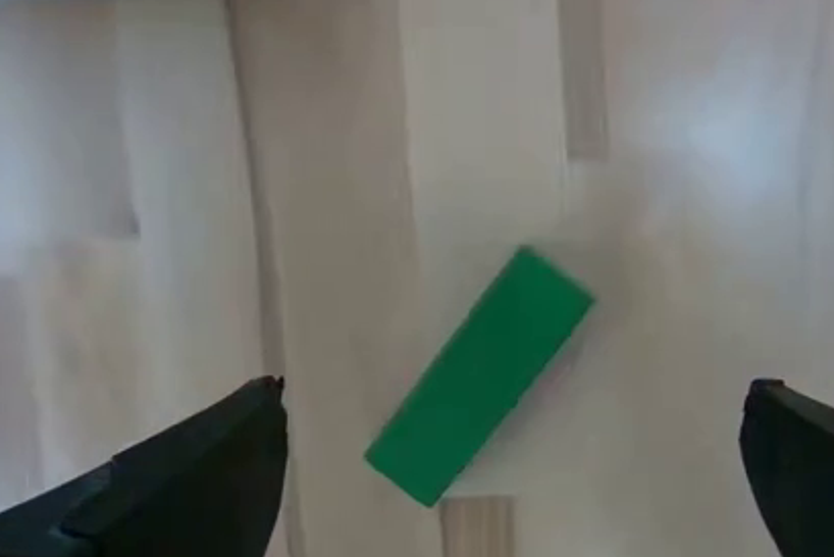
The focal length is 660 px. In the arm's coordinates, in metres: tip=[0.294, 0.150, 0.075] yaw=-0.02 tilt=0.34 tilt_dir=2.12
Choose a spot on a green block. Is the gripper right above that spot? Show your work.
Green block: pixel (531, 307)
Going straight down, the gripper lands at: (544, 347)
Gap right in the picture ≈ -0.004 m
Gap up in the picture ≈ 0.011 m
Picture right, in the arm's axes = (cos(yaw), sin(yaw)) = (cos(-0.02), sin(-0.02)) = (1.000, -0.020)
Picture up, in the arm's axes = (-sin(yaw), cos(yaw)) = (0.020, 1.000)
Move = gap right * picture right + gap up * picture up = -0.004 * (1.000, -0.020) + 0.011 * (0.020, 1.000) = (-0.004, 0.011) m
Target = tip + move = (0.294, 0.150) + (-0.004, 0.011) = (0.290, 0.161) m
Length of the move = sqrt((-0.004)^2 + 0.011^2) = 0.012 m
Lined up (within 0.02 m)? 0.012 < 0.02, so yes
